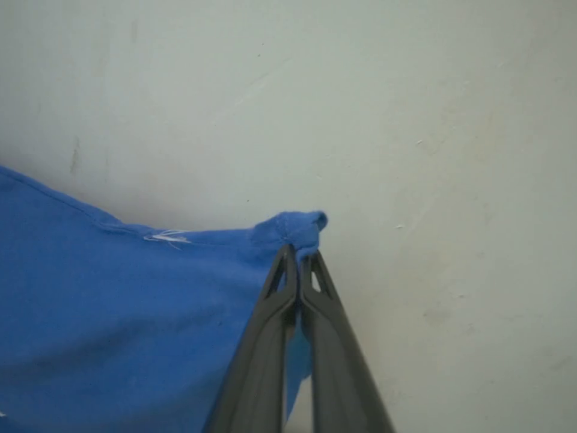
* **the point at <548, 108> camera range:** 16.8 centimetres
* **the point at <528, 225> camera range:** 20.6 centimetres
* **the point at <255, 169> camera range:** 19.6 centimetres
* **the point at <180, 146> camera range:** 19.1 centimetres
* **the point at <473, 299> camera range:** 24.1 centimetres
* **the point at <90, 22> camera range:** 16.1 centimetres
